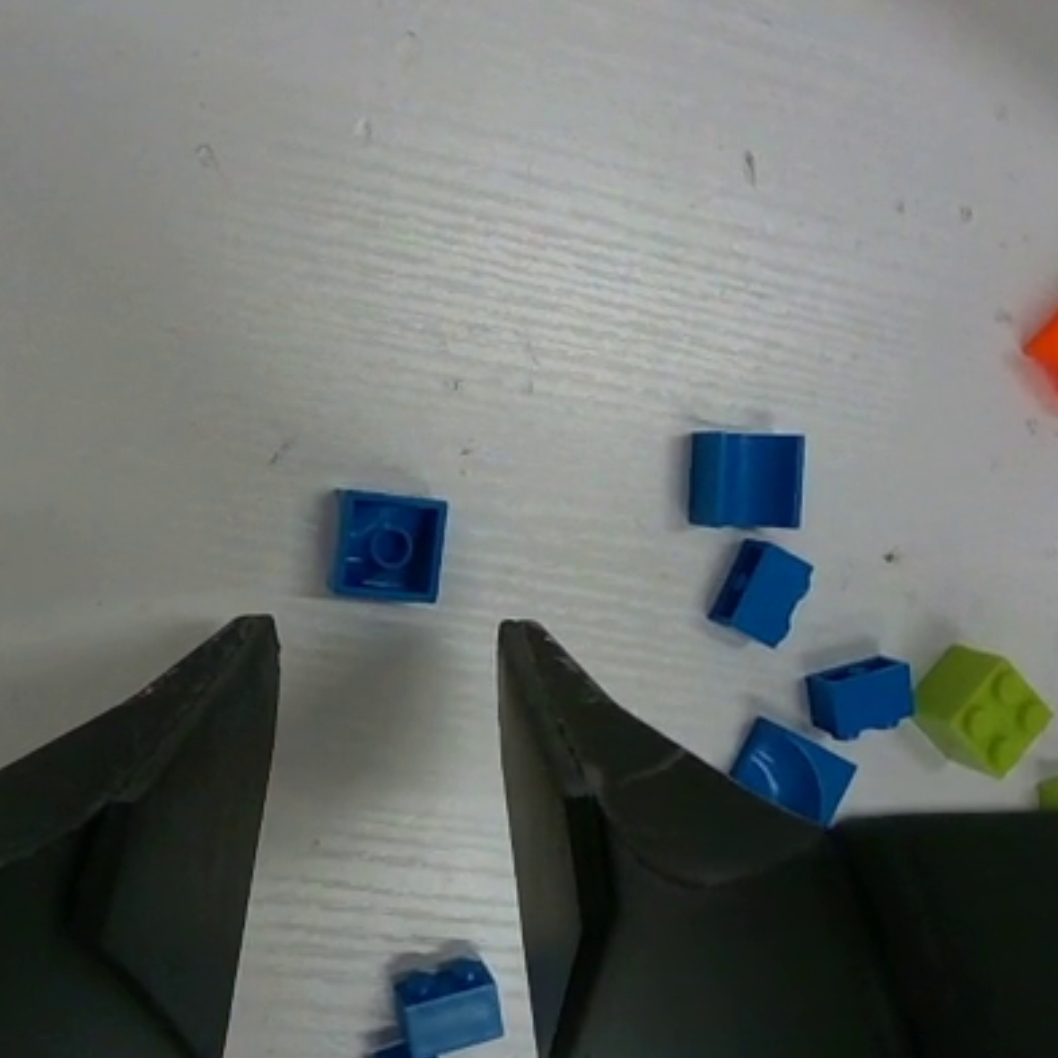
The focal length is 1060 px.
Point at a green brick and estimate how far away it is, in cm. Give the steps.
Position in the image: (983, 706)
Edge pixels: (940, 748), (1018, 670)
Size in the image = sqrt((1018 - 940)**2 + (748 - 670)**2) = 110 px
Real size ~ 1.9 cm
Depth = focal length * real size / size in the image = 1060 * 1.9 / 110 = 18.3 cm
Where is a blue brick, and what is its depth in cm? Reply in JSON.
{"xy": [389, 545], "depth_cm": 16.1}
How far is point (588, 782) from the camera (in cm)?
8.7
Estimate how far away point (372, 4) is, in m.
0.16
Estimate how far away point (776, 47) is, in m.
0.18
